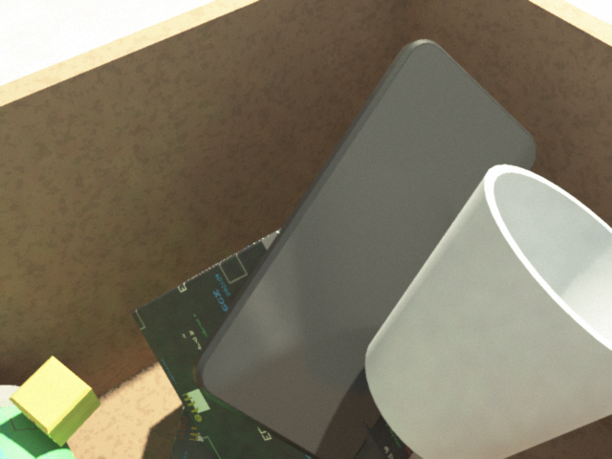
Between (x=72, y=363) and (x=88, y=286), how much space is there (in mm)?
59

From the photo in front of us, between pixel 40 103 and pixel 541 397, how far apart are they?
20.6 cm

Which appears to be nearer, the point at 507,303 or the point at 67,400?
the point at 507,303

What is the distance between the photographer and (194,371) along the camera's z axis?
0.227 metres

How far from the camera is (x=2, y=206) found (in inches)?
10.79

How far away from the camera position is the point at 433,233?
0.836ft

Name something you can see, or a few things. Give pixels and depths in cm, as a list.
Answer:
- cube (55, 401): 28.4 cm

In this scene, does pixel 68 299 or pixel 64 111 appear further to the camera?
pixel 68 299

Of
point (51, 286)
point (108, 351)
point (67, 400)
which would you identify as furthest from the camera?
point (108, 351)

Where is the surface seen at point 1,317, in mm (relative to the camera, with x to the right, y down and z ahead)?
(-145, 42, 313)

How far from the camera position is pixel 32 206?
28.4 cm

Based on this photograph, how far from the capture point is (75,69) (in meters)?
0.259

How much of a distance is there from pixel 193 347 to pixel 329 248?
89 millimetres

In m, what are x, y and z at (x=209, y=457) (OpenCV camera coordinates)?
(-0.045, 0.106, 0.306)

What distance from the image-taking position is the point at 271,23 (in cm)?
30.2

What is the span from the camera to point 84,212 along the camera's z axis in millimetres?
304

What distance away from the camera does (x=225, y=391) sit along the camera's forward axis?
0.749ft

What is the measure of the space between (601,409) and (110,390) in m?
0.308
